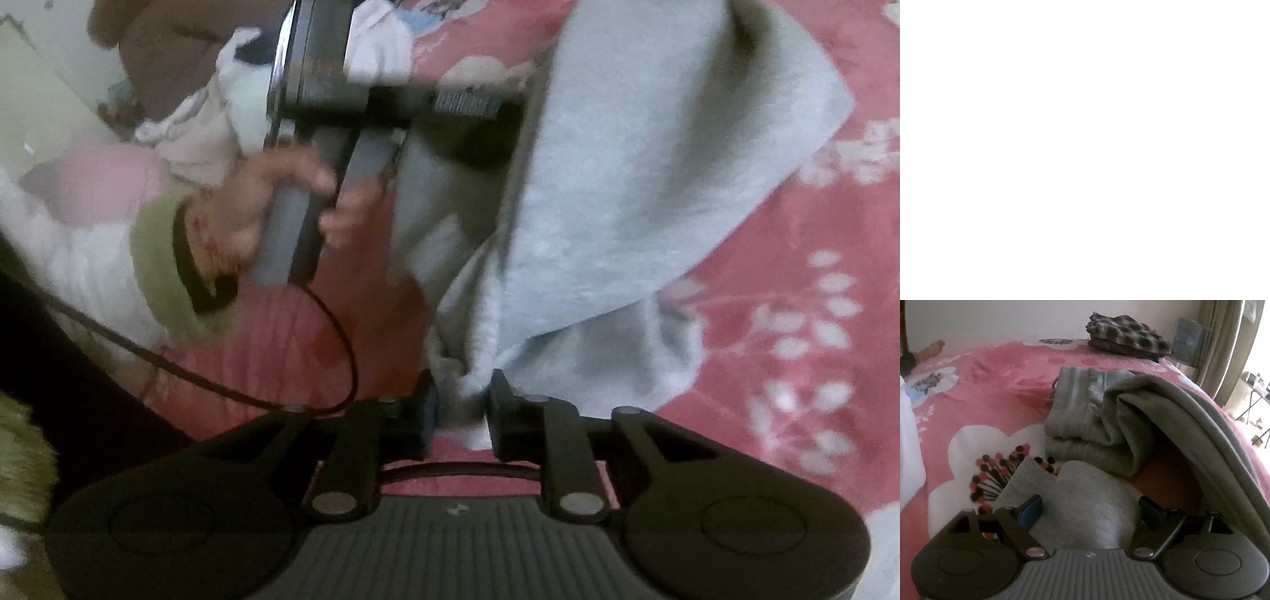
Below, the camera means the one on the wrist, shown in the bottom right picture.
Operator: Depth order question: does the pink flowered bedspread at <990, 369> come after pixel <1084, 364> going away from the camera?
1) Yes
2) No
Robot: 2)
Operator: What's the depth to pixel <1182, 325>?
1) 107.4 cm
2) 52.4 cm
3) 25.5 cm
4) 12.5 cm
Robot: 1)
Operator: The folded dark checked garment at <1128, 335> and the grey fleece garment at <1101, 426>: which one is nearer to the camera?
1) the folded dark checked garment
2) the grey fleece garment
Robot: 2)
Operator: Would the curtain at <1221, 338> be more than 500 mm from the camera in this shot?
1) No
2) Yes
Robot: 2)
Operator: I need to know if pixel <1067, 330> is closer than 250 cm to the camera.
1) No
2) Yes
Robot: 2)
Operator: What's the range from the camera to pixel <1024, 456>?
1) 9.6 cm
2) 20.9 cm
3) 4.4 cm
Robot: 2)
